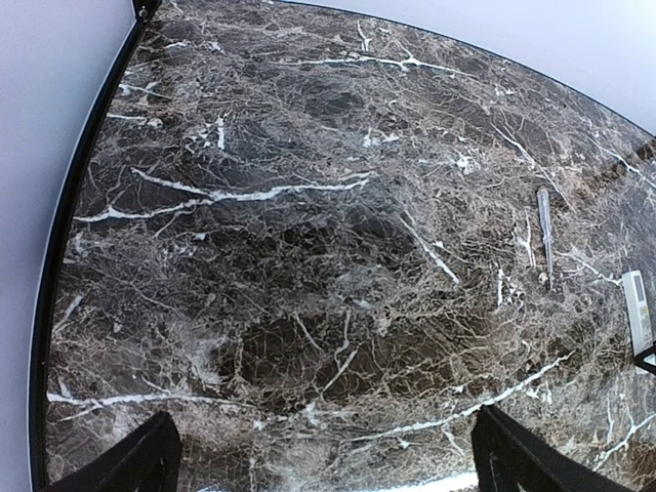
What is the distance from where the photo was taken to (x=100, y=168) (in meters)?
0.29

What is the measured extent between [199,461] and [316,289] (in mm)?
173

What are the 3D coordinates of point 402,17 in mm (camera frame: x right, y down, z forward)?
(126, -349, 448)

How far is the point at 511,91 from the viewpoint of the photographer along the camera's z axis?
1.450 ft

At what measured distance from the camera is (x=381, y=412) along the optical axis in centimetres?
27.0

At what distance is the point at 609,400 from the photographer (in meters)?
0.32

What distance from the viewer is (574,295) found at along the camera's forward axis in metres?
0.35

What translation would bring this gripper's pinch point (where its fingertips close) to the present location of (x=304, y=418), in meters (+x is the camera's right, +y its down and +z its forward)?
(-0.014, 0.082, 0.165)

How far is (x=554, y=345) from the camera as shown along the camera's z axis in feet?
1.05

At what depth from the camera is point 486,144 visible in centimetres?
38.9

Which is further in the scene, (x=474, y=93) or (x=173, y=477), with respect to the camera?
(x=474, y=93)

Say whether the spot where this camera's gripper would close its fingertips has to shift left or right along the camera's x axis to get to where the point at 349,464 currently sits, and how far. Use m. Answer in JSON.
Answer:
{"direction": "right", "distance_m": 0.022}

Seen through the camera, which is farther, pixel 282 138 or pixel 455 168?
pixel 455 168

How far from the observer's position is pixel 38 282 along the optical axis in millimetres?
263

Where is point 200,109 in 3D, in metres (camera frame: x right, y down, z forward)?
(-0.122, -0.142, 0.328)

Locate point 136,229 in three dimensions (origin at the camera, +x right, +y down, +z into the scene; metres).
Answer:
(-0.160, -0.016, 0.279)

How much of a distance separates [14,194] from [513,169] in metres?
0.53

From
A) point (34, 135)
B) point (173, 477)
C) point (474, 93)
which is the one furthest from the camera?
point (474, 93)

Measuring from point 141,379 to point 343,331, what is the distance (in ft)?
0.56

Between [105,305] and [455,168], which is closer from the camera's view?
[105,305]

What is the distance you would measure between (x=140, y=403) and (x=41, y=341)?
0.12 metres

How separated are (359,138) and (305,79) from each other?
9.6cm

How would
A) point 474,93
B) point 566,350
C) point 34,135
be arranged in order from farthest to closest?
1. point 474,93
2. point 566,350
3. point 34,135

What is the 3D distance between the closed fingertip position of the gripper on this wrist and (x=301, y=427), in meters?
0.19

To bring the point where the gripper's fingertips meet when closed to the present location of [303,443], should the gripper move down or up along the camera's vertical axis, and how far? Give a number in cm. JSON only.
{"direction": "down", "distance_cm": 10.2}

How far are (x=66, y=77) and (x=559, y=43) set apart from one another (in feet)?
2.39

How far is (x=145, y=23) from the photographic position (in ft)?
1.18
